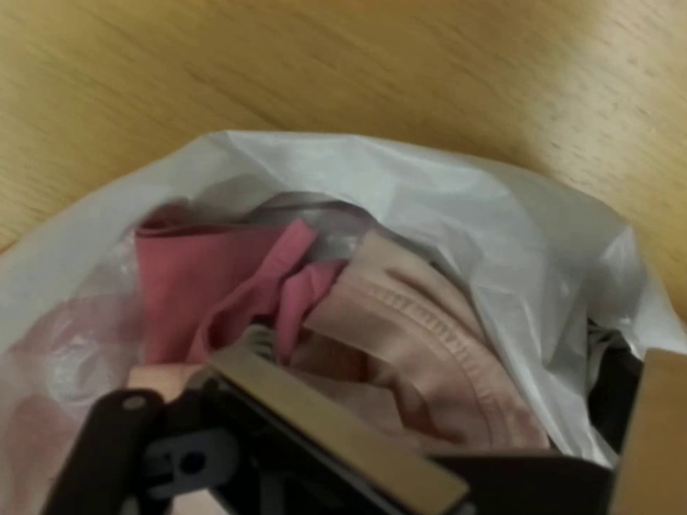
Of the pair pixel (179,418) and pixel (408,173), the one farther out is pixel (408,173).
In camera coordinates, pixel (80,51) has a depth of 17.0 cm.
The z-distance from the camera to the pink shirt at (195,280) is 16.7 cm.
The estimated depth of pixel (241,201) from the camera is 17.1 cm.
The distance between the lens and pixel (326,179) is 16.6 cm.
